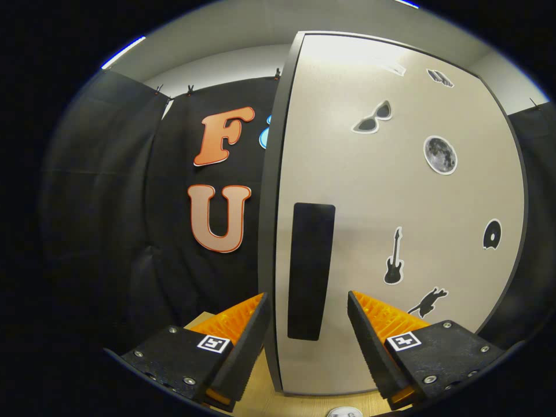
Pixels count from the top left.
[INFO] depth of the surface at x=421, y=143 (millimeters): 141
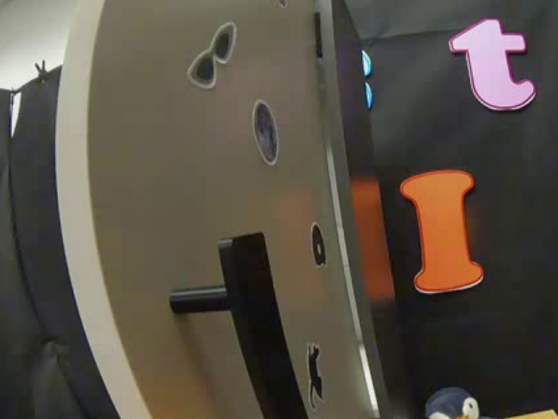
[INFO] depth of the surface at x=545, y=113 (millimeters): 832
